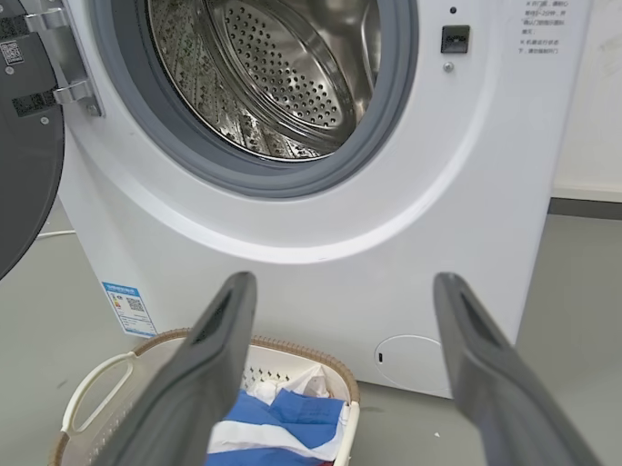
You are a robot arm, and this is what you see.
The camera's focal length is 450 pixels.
How far off is the washing machine seen at (319, 238) from whoever took this picture in inches? Roughly is fine. 21 inches
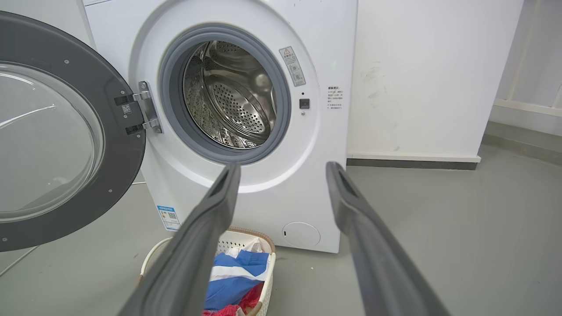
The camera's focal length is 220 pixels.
How far off is the surface at (66, 190) from whoever took this picture in inches? Roughly is fine. 18 inches
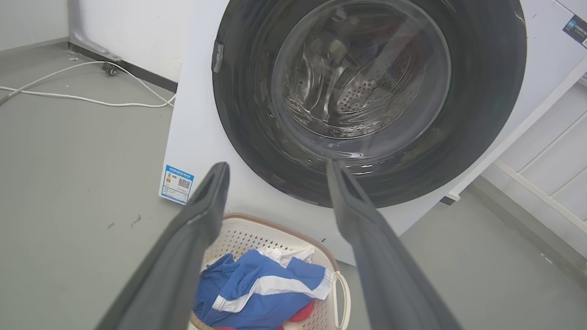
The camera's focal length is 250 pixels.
How far off is the surface at (70, 4) from whoever took this picture in inches? Roughly is fine. 34 inches
